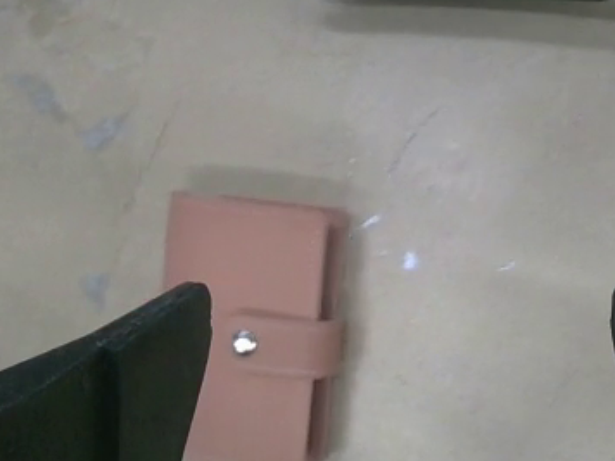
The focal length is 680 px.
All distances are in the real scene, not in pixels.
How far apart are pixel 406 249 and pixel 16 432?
19.0 centimetres

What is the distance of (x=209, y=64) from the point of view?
0.296 metres

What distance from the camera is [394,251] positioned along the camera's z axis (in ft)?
0.858

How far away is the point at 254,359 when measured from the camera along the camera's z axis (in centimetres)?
25.9

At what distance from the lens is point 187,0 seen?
300mm

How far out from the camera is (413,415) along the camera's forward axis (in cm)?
26.0

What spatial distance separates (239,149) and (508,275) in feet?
0.405

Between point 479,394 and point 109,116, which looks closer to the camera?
point 479,394

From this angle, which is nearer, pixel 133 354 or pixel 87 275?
pixel 133 354

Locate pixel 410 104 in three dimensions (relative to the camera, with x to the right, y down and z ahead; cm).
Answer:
(3.9, -4.8, 25.7)

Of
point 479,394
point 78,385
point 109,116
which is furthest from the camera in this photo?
point 109,116

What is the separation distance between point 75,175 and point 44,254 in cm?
4.2

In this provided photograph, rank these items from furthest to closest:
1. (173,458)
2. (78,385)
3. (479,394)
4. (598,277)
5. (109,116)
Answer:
1. (109,116)
2. (479,394)
3. (598,277)
4. (173,458)
5. (78,385)

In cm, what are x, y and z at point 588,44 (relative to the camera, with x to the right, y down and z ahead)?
(9.8, -6.6, 22.6)

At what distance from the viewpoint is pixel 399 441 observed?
0.864ft

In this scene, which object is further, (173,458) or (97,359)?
(173,458)

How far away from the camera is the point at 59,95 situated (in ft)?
1.092

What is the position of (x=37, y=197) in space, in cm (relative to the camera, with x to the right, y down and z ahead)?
(-12.5, -1.6, 34.1)

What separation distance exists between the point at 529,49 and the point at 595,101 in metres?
0.031

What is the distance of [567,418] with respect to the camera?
23.4 cm

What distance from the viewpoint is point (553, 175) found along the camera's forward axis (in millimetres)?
233

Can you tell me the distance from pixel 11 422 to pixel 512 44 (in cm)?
20.9

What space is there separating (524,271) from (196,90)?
0.158 meters
